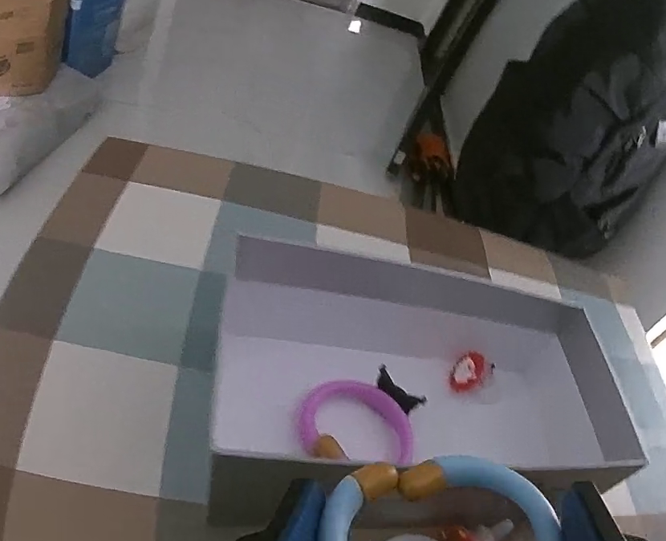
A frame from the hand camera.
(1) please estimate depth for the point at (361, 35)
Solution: 203.7 cm
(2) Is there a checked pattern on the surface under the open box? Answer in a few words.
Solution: Yes, there is.
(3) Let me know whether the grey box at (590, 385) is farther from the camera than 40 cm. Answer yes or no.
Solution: No
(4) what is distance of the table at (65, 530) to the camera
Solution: 14.8 cm
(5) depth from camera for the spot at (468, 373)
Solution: 25.7 cm
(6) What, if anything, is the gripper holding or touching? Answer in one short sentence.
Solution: The gripper is holding a curved light blue item with tan ends.
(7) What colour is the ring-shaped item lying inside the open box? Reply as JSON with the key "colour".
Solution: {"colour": "purple"}
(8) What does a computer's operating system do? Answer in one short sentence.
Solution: It manages the computer's hardware and lets other programs run on it.
